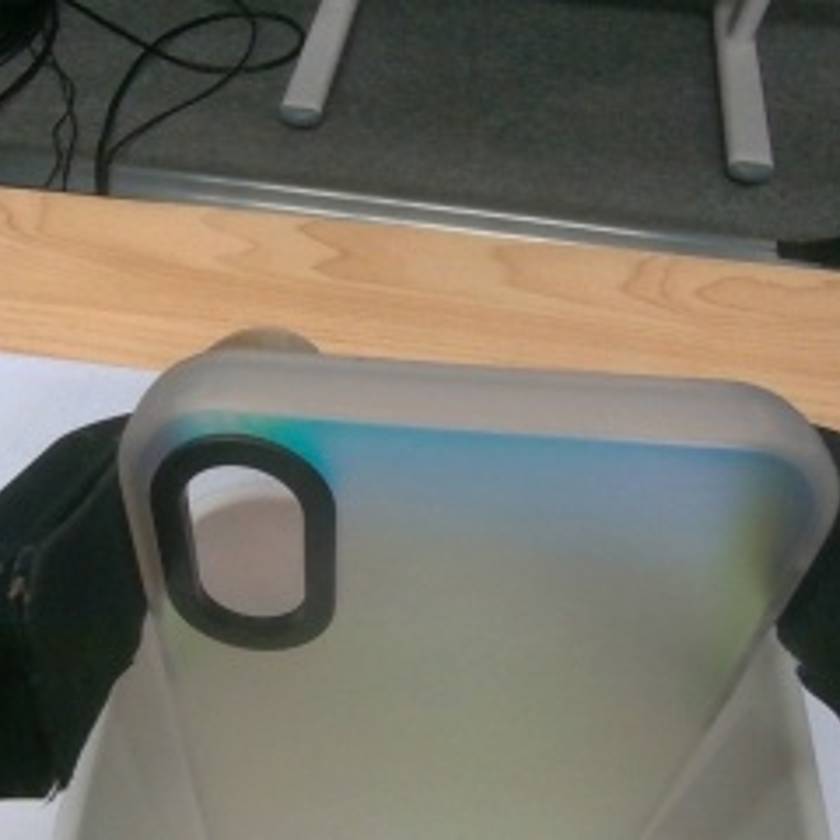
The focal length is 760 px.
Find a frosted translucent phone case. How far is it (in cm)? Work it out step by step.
Location: (568, 523)
Edge pixels: (147, 590), (762, 632)
Apparent span = sqrt((762 - 147)**2 + (632 - 590)**2) = 616 px
Real span ~ 6.5 cm
Distance from the camera = focal length * real span / apparent span = 760 * 6.5 / 616 = 8.0 cm
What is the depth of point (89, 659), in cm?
7.5
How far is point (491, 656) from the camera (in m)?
0.083
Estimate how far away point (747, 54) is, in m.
1.361
